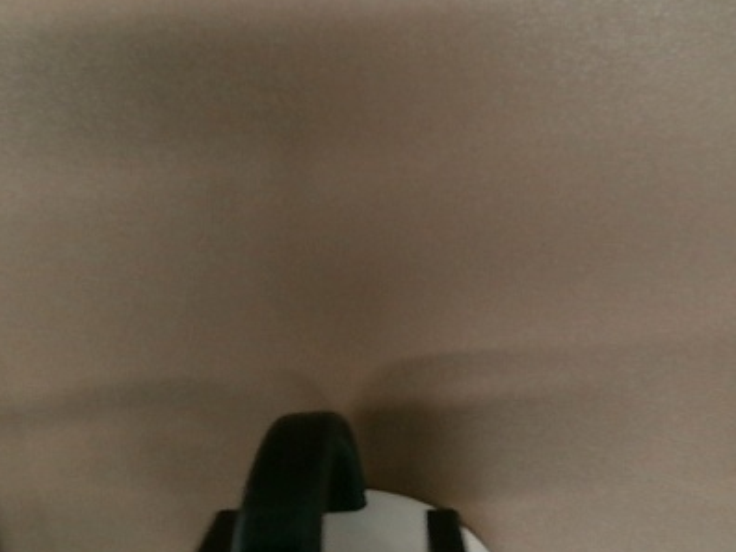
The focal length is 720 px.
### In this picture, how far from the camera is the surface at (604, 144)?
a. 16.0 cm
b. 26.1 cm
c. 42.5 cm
a. 16.0 cm

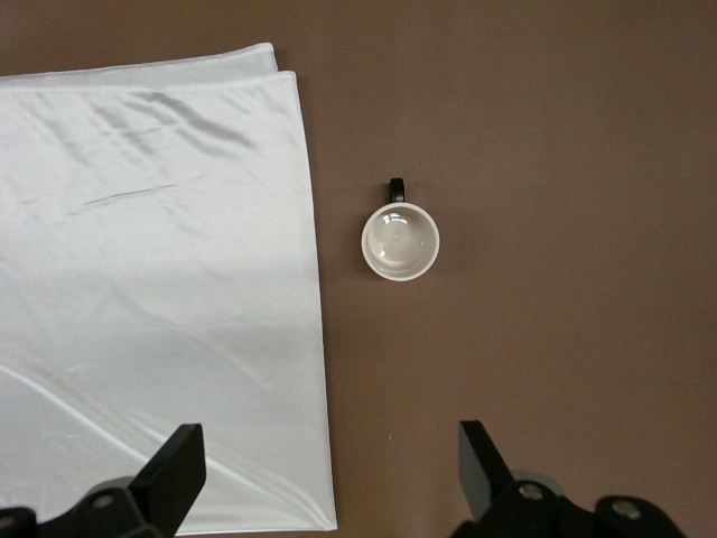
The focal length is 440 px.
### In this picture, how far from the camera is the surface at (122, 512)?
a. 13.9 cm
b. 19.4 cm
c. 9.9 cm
c. 9.9 cm

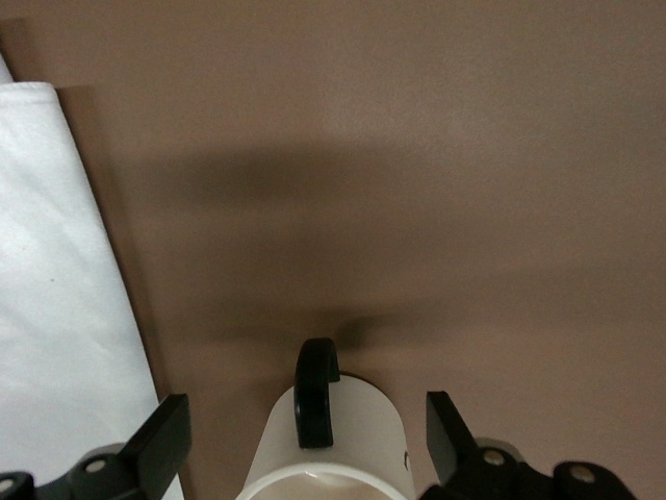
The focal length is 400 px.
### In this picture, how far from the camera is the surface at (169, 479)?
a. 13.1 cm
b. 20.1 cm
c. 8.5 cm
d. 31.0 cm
a. 13.1 cm

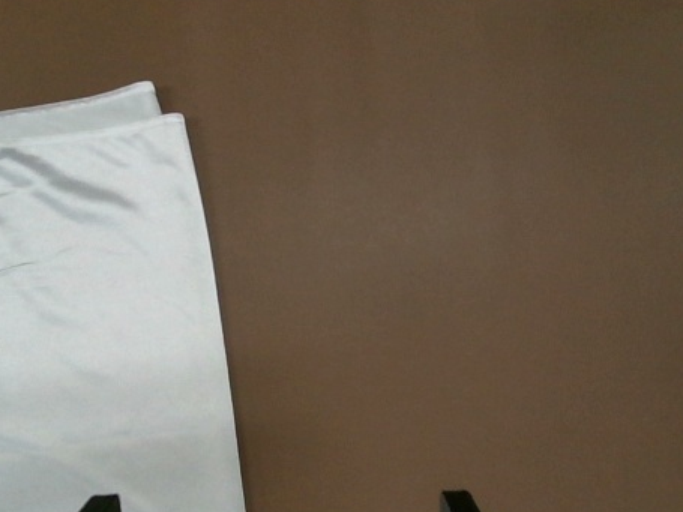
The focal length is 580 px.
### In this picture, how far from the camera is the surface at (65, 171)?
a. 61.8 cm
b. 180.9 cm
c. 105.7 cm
a. 61.8 cm

